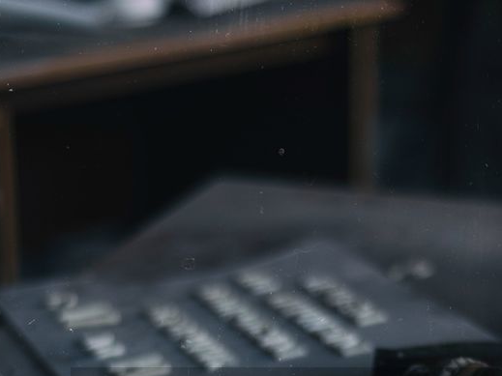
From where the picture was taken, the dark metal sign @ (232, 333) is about 1.22 meters away.
